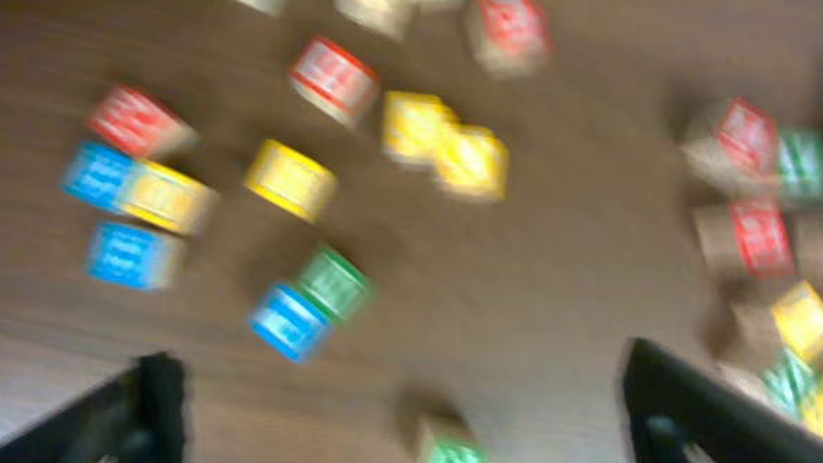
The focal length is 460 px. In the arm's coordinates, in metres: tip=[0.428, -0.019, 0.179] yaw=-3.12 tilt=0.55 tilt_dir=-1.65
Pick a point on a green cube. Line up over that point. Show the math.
Green cube: at (334, 283)
Going straight down, the gripper lands at: (367, 296)
Gap right in the image ≈ -0.019 m
Gap up in the image ≈ 0.009 m
Image right, in the arm's axes = (cos(yaw), sin(yaw)) = (cos(-3.12), sin(-3.12)) = (-1.000, -0.022)
Image up, in the arm's axes = (-sin(yaw), cos(yaw)) = (0.022, -1.000)
Move = gap right × image right + gap up × image up = -0.019 × (-1.000, -0.022) + 0.009 × (0.022, -1.000) = (0.019, -0.009) m
New position = tip + move = (0.428, -0.019) + (0.019, -0.009) = (0.447, -0.028) m
Distance to move = √(0.019² + (-0.009)²) = 0.021 m
Lined up before the move (within 0.02 m)? 0.021 ≥ 0.02, so no
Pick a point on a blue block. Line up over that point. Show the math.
Blue block: at (290, 322)
Going straight down, the gripper lands at: (367, 296)
Gap right in the image ≈ -0.042 m
Gap up in the image ≈ -0.012 m
Image right, in the arm's axes = (cos(yaw), sin(yaw)) = (cos(-3.12), sin(-3.12)) = (-1.000, -0.022)
Image up, in the arm's axes = (-sin(yaw), cos(yaw)) = (0.022, -1.000)
Move = gap right × image right + gap up × image up = -0.042 × (-1.000, -0.022) + (-0.012) × (0.022, -1.000) = (0.042, 0.013) m
New position = tip + move = (0.428, -0.019) + (0.042, 0.013) = (0.470, -0.006) m
Distance to move = √(0.042² + 0.013²) = 0.044 m
Lined up before the move (within 0.02 m)? 0.044 ≥ 0.02, so no
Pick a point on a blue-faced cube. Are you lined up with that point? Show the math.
Blue-faced cube: at (137, 255)
Going straight down, the gripper lands at: (367, 296)
Gap right in the image ≈ -0.126 m
Gap up in the image ≈ 0.024 m
Image right, in the arm's axes = (cos(yaw), sin(yaw)) = (cos(-3.12), sin(-3.12)) = (-1.000, -0.022)
Image up, in the arm's axes = (-sin(yaw), cos(yaw)) = (0.022, -1.000)
Move = gap right × image right + gap up × image up = -0.126 × (-1.000, -0.022) + 0.024 × (0.022, -1.000) = (0.127, -0.021) m
New position = tip + move = (0.428, -0.019) + (0.127, -0.021) = (0.555, -0.040) m
Distance to move = √(0.127² + (-0.021)²) = 0.129 m
Lined up (within 0.02 m)? 0.129 ≥ 0.02, so no
